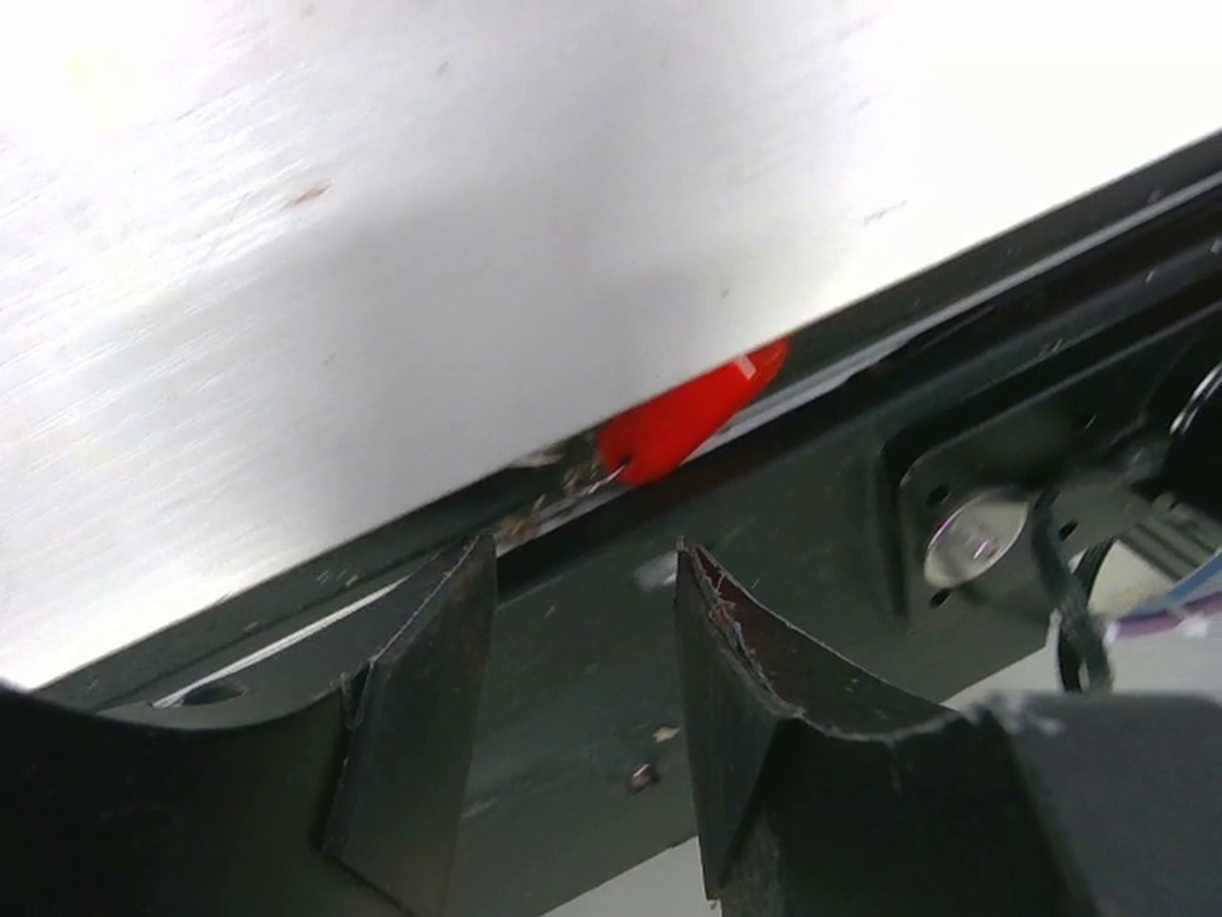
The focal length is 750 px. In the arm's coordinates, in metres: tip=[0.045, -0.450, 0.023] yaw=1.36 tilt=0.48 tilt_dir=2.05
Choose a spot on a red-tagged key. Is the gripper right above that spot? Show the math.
Red-tagged key: at (646, 440)
Spot straight below the gripper: (557, 508)
Error right in the image ≈ 0.018 m
Error up in the image ≈ 0.014 m
Image right, in the arm's axes = (cos(yaw), sin(yaw)) = (cos(1.36), sin(1.36)) = (0.209, 0.978)
Image up, in the arm's axes = (-sin(yaw), cos(yaw)) = (-0.978, 0.209)
Move = error right · image right + error up · image up = 0.018 · (0.209, 0.978) + 0.014 · (-0.978, 0.209) = (-0.010, 0.021) m
Goal = tip + move = (0.045, -0.450) + (-0.010, 0.021) = (0.035, -0.429) m
Distance to move = √((-0.010)² + 0.021²) = 0.023 m
Lined up (within 0.02 m)? 0.023 ≥ 0.02, so no
